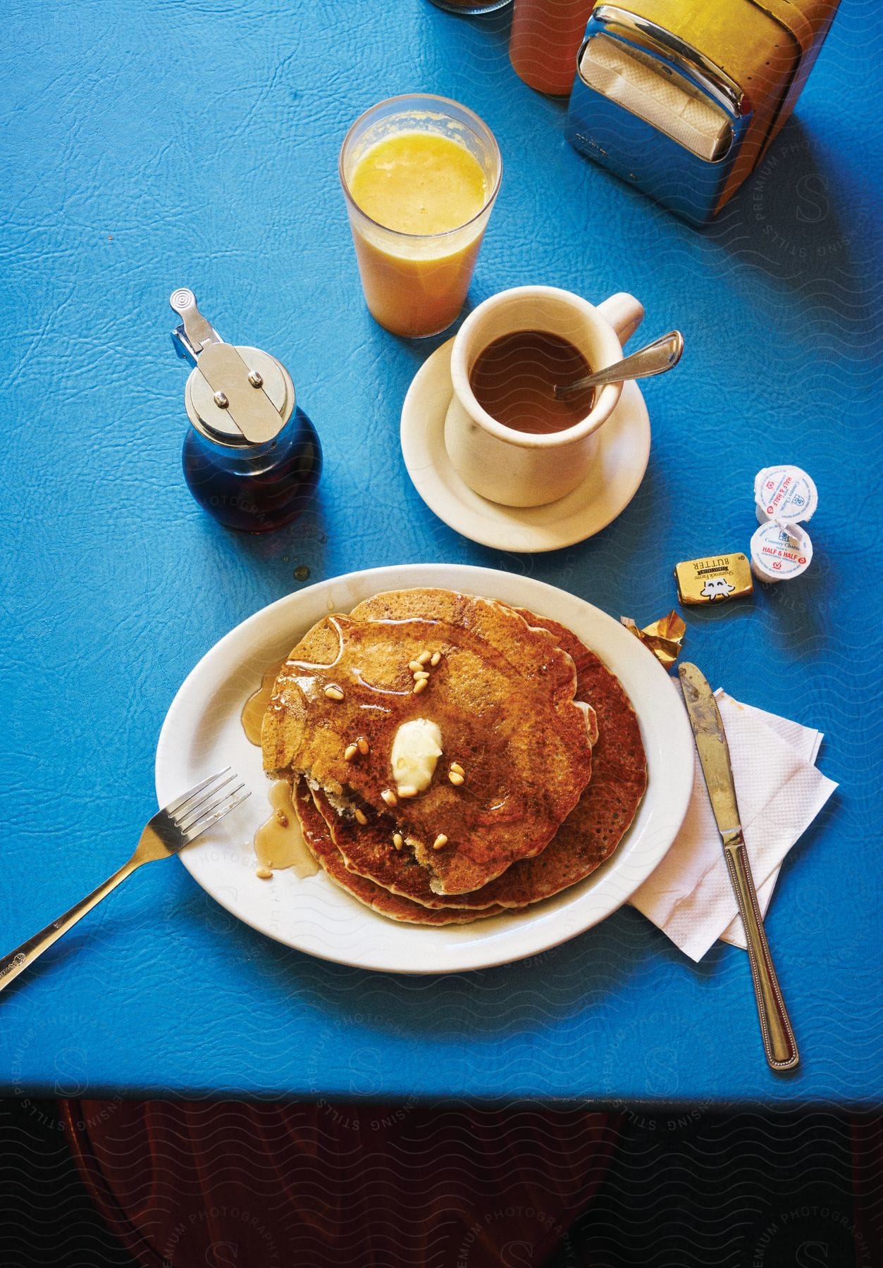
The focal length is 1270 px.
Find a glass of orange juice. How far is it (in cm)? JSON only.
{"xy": [418, 206], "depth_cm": 71.5}
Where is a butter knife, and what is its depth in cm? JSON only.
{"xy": [738, 864], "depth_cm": 69.9}
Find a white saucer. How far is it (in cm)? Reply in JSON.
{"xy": [513, 519], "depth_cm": 72.0}
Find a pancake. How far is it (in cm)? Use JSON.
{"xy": [464, 716], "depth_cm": 68.4}
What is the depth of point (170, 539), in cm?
75.2
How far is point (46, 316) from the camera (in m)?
0.78
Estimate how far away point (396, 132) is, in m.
0.72
